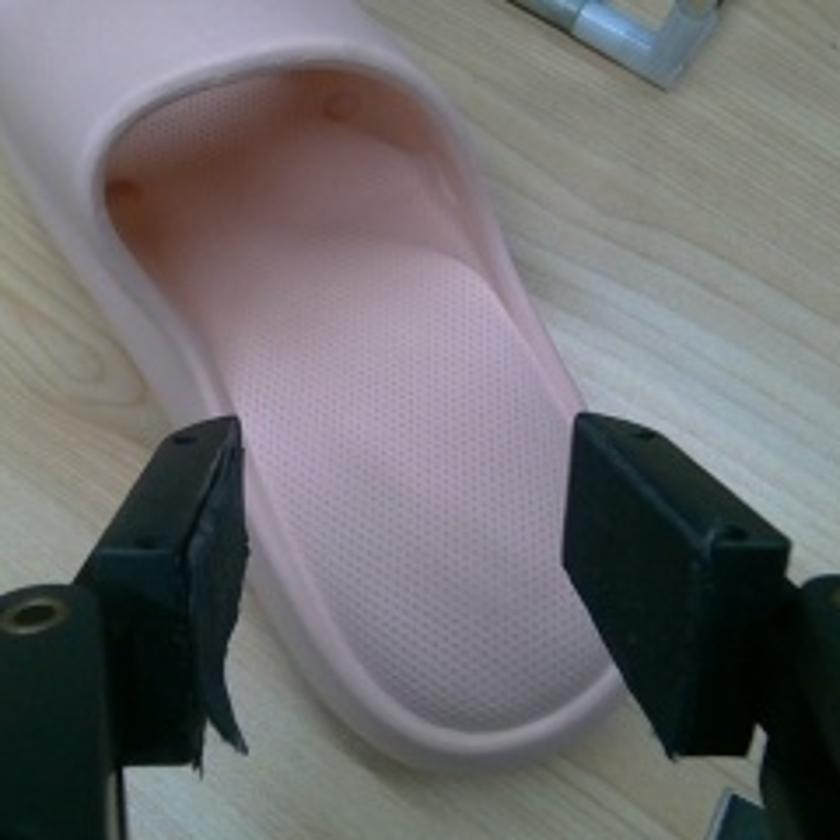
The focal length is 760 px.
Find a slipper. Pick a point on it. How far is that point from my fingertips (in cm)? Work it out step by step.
Where the fingertips would meet: at (405, 464), depth ≈ 11.2 cm
Slipper: at (236, 145), depth ≈ 21.1 cm
Ahead = object depth - fingertip depth = 21.1 - 11.2 = 9.9 cm
Right of the fingertips ≈ -3.9 cm
Down from the fingertips ≈ -8.3 cm
Straight-line distance = sqrt(ahead^2 + right^2 + down^2) = sqrt(9.9^2 + (-3.9)^2 + (-8.3)^2) = 13.5 cm
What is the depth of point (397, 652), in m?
0.162
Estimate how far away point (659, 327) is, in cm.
21.3
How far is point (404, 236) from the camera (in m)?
0.192
